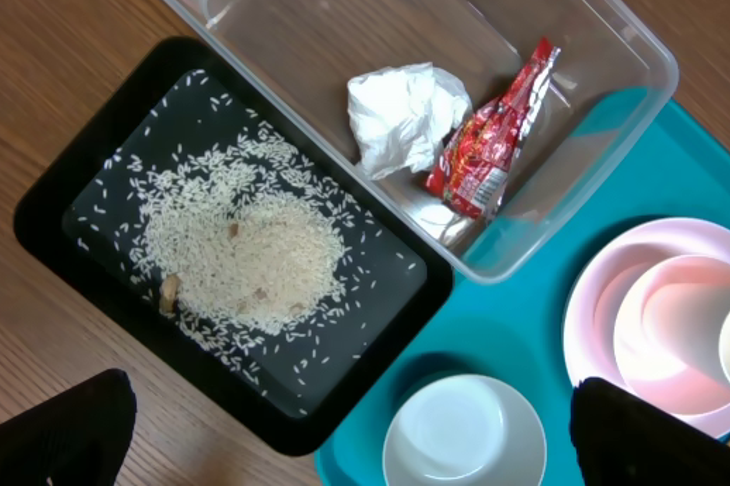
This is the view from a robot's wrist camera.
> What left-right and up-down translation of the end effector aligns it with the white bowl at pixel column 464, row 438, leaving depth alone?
8.9 centimeters right / 24.1 centimeters down.
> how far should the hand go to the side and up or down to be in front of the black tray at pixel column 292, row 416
5.0 centimeters left / 22.1 centimeters down.
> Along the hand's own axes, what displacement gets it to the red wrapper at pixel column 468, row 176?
8.5 centimeters right / 4.1 centimeters down / 25.8 centimeters forward.
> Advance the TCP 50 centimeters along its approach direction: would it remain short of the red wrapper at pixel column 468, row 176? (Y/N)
N.
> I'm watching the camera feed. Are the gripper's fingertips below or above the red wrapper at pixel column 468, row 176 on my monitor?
Below.
